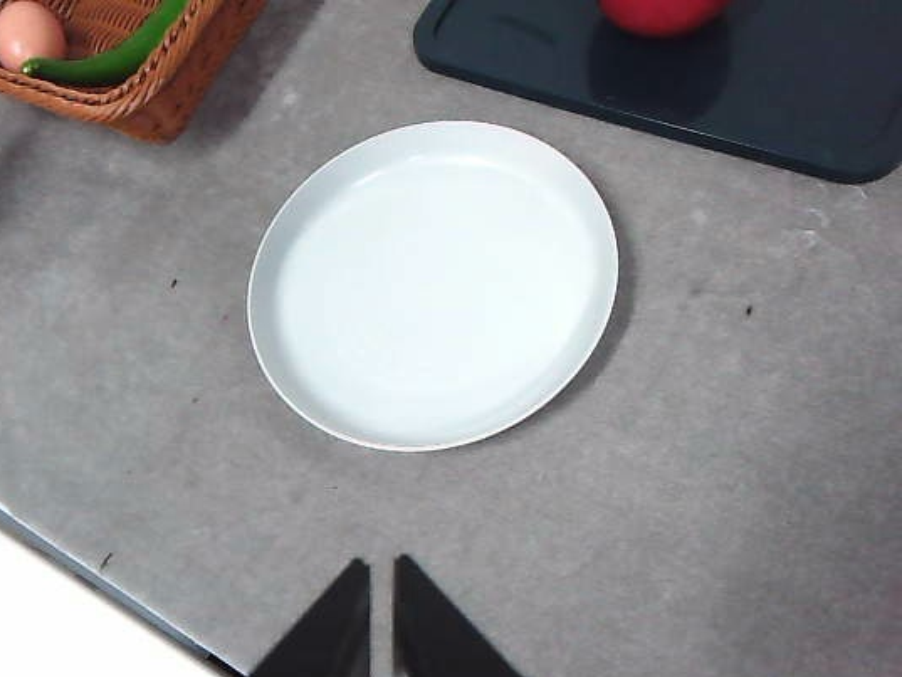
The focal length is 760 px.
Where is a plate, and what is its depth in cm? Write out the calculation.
Pixel: (434, 284)
Opposite edges: (302, 415), (562, 155)
Apparent size = √((562 − 302)² + (415 − 155)²) = 368 px
Actual size ≈ 18.6 cm
Distance from the camera = focal length × actual size ÷ apparent size = 760 × 18.6 ÷ 368 = 38.4 cm
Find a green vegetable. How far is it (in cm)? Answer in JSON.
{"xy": [113, 66], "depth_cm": 44.9}
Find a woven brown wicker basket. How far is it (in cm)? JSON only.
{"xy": [150, 108], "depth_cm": 43.8}
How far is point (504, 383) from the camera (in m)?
0.36
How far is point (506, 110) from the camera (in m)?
0.42
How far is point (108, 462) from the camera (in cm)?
40.1
